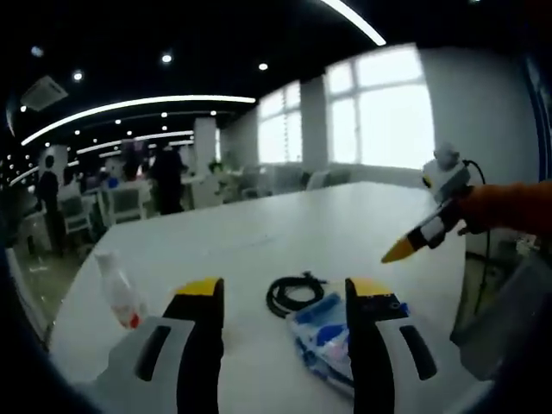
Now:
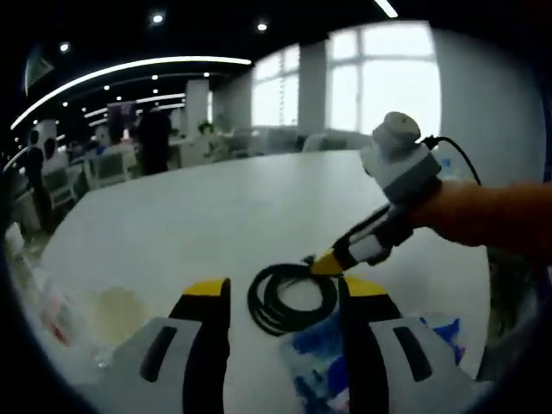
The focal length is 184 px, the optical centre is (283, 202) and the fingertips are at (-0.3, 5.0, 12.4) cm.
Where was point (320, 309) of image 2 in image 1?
[314, 299]
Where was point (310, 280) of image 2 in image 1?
[308, 286]
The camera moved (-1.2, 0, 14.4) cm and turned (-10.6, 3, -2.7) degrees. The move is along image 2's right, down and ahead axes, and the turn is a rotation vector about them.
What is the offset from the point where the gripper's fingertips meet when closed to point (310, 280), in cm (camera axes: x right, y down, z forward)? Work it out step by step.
In image 1: (308, 286)
Lens distortion: too large to triangulate
Depth by eye ≈ 23.8 cm
Right of the camera ≈ 3.8 cm
Down from the camera ≈ 11.0 cm
From the fingertips = (right, down, depth) − fingertips = (3.8, 11.0, 23.8) − (-0.3, 5.0, 12.4) = (4.1, 6.0, 11.4) cm
Between the fingers? no
